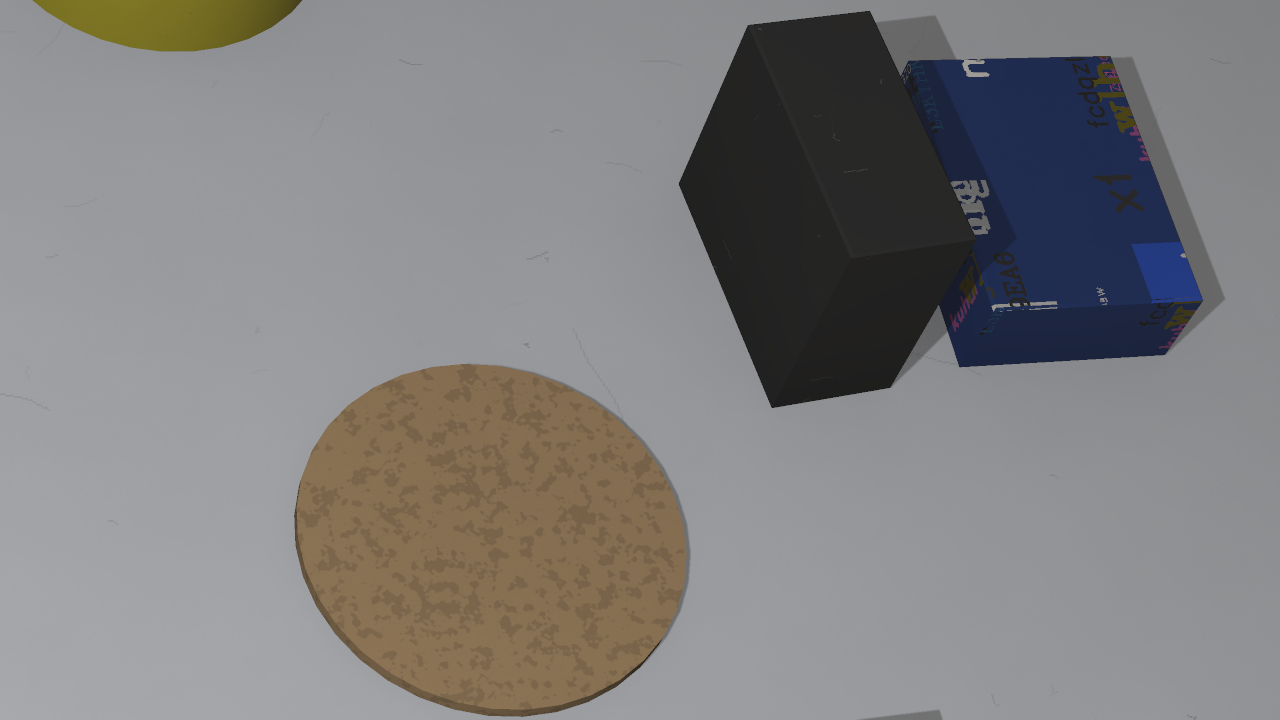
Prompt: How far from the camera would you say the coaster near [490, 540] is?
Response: It's roughly 0.799 meters from the lens.

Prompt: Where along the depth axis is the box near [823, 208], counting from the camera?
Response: 0.802 meters from the camera.

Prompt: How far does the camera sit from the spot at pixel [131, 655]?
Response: The spot at pixel [131, 655] sits about 0.760 meters away.

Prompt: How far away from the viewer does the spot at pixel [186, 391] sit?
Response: Estimated at 0.806 meters.

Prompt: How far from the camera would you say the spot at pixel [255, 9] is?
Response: About 0.866 meters.

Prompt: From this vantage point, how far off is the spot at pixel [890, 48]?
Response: Roughly 0.938 meters.

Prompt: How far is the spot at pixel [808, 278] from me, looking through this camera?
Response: About 0.816 meters.

